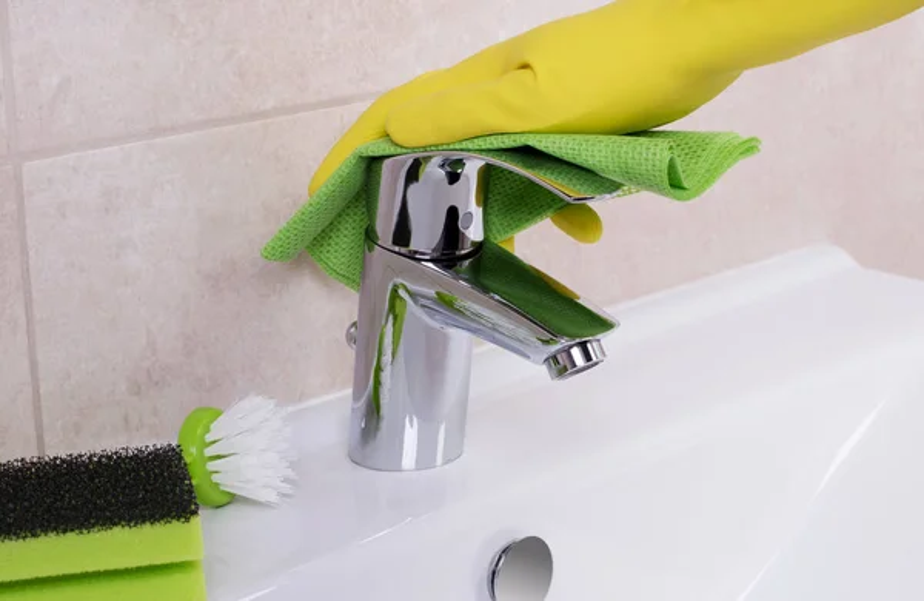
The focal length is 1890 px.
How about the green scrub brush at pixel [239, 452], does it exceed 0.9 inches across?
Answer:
Yes
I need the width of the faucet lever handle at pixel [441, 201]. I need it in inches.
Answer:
Roughly 1.9 inches
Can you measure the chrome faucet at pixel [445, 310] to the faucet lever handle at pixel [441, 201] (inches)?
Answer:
Roughly 2.0 inches
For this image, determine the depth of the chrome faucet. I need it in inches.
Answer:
Roughly 33.9 inches
